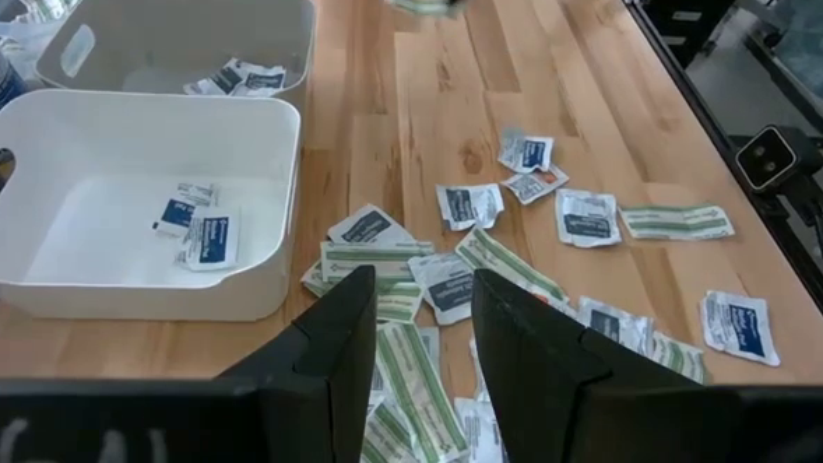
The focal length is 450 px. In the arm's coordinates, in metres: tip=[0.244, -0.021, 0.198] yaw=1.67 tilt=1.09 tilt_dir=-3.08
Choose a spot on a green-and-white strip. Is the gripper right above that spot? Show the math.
Green-and-white strip: pixel (404, 360)
Where the gripper would land: below the image
Gap right in the image ~ 0.009 m
Gap up in the image ~ 0.065 m
Image right, in the arm's axes = (cos(yaw), sin(yaw)) = (cos(1.67), sin(1.67)) = (-0.099, 0.995)
Image up, in the arm's axes = (-sin(yaw), cos(yaw)) = (-0.995, -0.099)
Move = gap right * image right + gap up * image up = 0.009 * (-0.099, 0.995) + 0.065 * (-0.995, -0.099) = (-0.066, 0.003) m
Target = tip + move = (0.244, -0.021) + (-0.066, 0.003) = (0.178, -0.018) m
Distance to move = sqrt((-0.066)**2 + 0.003**2) = 0.066 m
Lined up (within 0.02 m)? 0.066 >= 0.02, so no
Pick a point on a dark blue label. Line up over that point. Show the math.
Dark blue label: pixel (745, 323)
Where the gripper would land: below the image
Gap right in the image ~ 0.258 m
Gap up in the image ~ 0.102 m
Image right, in the arm's axes = (cos(yaw), sin(yaw)) = (cos(1.67), sin(1.67)) = (-0.099, 0.995)
Image up, in the arm's axes = (-sin(yaw), cos(yaw)) = (-0.995, -0.099)
Move = gap right * image right + gap up * image up = 0.258 * (-0.099, 0.995) + 0.102 * (-0.995, -0.099) = (-0.127, 0.247) m
Target = tip + move = (0.244, -0.021) + (-0.127, 0.247) = (0.117, 0.226) m
Distance to move = sqrt((-0.127)**2 + 0.247**2) = 0.278 m
Lined up to begin with (within 0.02 m)? 0.278 >= 0.02, so no
